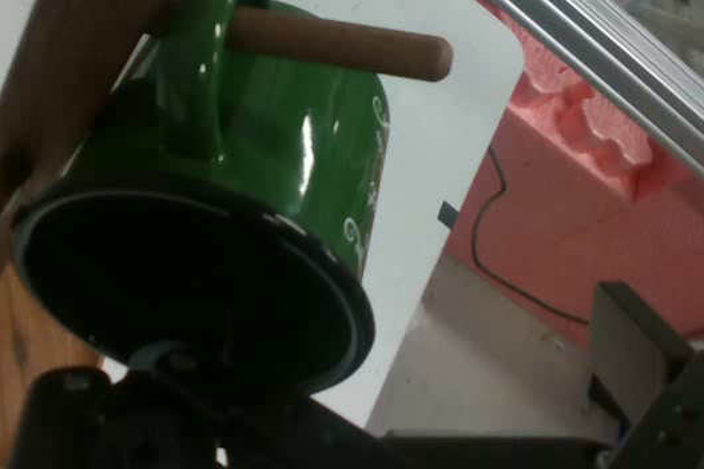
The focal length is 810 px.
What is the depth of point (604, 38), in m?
0.867
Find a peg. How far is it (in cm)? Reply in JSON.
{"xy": [337, 46], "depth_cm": 16.4}
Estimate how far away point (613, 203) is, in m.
1.100
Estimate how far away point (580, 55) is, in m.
0.889
